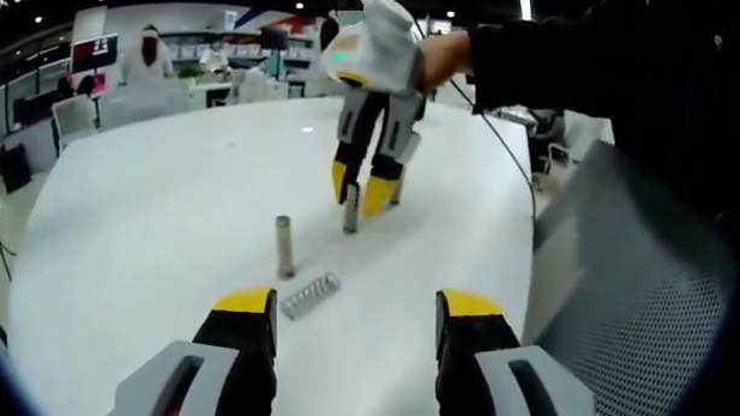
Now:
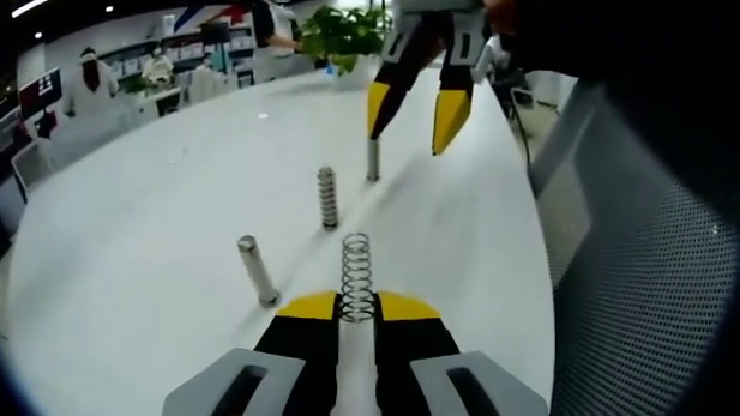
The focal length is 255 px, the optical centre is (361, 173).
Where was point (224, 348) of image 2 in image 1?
hidden
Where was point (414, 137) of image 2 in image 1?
[439, 174]
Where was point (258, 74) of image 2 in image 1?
[310, 88]
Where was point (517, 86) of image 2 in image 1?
[555, 142]
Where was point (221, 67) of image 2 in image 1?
[274, 73]
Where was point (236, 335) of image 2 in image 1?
hidden
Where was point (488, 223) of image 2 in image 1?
[482, 257]
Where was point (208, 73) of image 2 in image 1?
[260, 76]
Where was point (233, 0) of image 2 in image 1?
[296, 10]
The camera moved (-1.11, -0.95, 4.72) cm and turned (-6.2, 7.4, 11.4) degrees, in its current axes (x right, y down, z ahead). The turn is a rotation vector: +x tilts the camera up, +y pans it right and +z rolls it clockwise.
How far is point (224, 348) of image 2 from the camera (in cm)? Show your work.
Same point in image 1: hidden, so can't triangulate
Depth ≈ 11.8 cm
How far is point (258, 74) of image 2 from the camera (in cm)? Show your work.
Same point in image 1: (310, 88)
Lens distortion: too large to triangulate
Depth ≈ 157.8 cm
